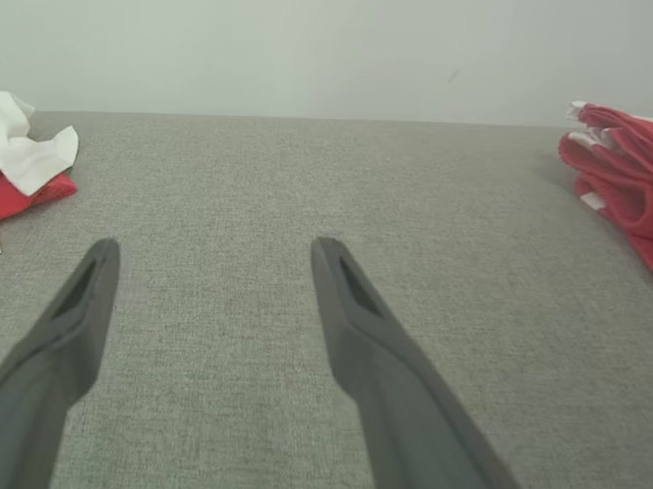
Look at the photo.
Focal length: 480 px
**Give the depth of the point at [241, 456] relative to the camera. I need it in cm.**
17.9 centimeters, roughly.

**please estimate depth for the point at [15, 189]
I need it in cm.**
Estimated at 25.1 centimeters.

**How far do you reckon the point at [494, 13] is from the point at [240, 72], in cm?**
Around 30.2 centimeters, point to point.

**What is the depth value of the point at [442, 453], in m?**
It's roughly 0.070 meters from the lens.

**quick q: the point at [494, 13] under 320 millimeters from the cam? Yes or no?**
No.

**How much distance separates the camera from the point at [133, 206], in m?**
I'd estimate 0.282 meters.

